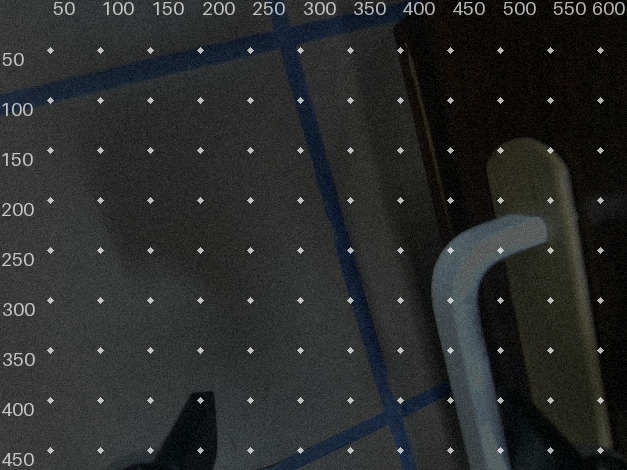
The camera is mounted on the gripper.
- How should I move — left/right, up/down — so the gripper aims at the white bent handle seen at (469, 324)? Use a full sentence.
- The horizontal and vertical correction to target the white bent handle seen at (469, 324) is 3.9 centimetres to the right and 2.9 centimetres up.
